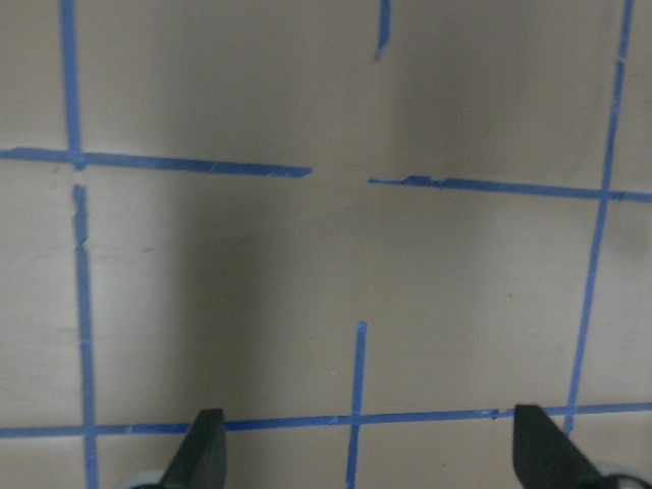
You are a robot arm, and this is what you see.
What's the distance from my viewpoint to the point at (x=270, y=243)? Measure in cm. 41.7 cm
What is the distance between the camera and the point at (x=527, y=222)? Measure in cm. 47.1 cm
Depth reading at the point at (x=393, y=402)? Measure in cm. 47.7 cm
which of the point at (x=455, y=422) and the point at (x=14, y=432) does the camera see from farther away the point at (x=455, y=422)
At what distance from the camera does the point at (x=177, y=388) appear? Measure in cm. 42.4 cm
